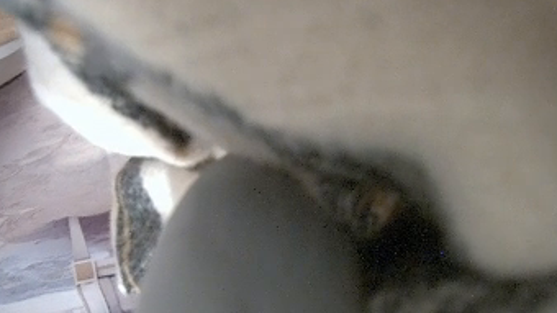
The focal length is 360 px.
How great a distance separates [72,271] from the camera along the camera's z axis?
432mm

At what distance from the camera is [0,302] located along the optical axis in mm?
445

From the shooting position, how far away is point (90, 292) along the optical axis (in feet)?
1.404

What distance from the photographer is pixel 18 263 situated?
1.454 feet

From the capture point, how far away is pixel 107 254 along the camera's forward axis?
1.394 ft

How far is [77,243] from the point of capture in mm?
432

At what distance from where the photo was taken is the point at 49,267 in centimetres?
43.6
